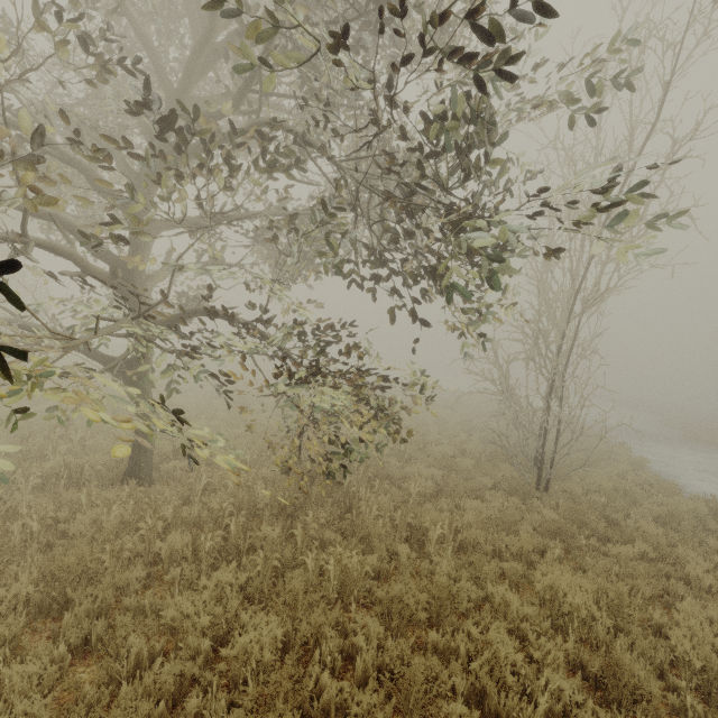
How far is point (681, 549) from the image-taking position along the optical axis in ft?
22.9

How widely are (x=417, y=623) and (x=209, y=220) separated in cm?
581

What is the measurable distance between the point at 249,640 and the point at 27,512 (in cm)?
464

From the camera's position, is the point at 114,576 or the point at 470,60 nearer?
the point at 470,60

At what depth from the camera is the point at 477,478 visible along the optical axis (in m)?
9.98

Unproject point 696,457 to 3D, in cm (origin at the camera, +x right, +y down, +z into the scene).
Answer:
(1862, 542, 1983)

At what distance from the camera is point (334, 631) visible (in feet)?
14.6

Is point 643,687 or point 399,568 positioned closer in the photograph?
point 643,687

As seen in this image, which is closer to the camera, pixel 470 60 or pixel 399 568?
pixel 470 60

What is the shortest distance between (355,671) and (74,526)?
4.56 meters

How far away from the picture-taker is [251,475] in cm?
771

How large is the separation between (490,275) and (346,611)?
483cm

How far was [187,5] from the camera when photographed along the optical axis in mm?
6781

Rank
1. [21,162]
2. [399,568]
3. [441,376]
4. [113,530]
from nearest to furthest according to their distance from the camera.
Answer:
[21,162], [113,530], [399,568], [441,376]

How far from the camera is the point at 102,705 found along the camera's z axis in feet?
10.1

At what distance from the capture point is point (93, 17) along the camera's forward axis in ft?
20.3

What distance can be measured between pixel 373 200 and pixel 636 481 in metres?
13.2

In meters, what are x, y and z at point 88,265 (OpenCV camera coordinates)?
(-4.31, -1.49, 5.71)

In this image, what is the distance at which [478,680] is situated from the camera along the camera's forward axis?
3.91m

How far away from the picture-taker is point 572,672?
446 cm

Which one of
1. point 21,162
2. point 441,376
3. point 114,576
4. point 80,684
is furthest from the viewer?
point 441,376

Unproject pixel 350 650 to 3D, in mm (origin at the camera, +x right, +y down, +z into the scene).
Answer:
(-98, 3402, 4195)
